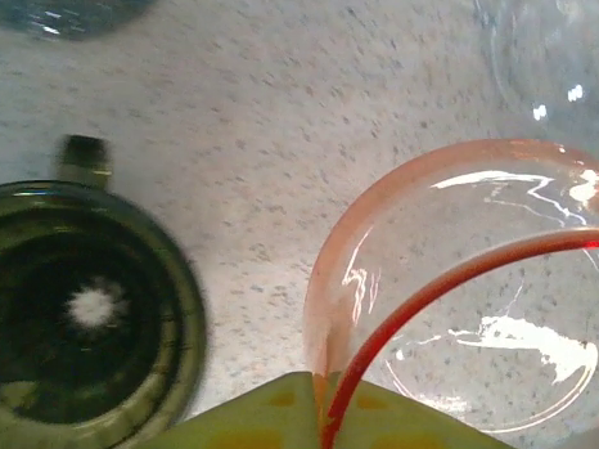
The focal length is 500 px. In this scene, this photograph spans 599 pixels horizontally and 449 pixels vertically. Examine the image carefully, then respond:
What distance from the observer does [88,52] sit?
0.246 meters

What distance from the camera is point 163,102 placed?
0.253 meters

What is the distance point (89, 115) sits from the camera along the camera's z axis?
245 millimetres

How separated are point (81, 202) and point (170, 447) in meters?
0.123

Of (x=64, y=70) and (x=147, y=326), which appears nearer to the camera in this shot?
(x=147, y=326)

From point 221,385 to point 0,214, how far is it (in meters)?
0.135

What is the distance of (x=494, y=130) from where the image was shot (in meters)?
0.292

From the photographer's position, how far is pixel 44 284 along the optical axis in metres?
0.219

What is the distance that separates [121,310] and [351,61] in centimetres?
17.6

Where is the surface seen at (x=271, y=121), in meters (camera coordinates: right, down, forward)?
(-0.014, -0.054, 0.264)

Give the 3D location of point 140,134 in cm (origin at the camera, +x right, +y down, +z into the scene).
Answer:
(-7.8, -4.5, 25.0)

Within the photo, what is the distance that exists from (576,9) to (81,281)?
0.327m

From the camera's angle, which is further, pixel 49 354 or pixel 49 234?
pixel 49 354

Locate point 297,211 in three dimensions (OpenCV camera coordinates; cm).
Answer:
(-0.1, -0.7, 26.5)

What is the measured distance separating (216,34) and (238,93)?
1.27 inches

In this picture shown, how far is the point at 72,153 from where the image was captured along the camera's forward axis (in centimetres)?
17.7

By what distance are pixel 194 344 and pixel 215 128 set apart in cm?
12.1

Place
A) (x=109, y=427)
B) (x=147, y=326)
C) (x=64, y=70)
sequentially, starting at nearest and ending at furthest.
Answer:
1. (x=109, y=427)
2. (x=147, y=326)
3. (x=64, y=70)

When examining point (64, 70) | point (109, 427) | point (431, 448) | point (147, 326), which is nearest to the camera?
point (431, 448)

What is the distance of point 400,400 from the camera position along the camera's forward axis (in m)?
0.079

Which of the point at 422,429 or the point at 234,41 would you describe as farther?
the point at 234,41

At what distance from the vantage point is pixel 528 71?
0.975 ft

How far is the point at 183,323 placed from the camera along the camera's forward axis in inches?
7.21
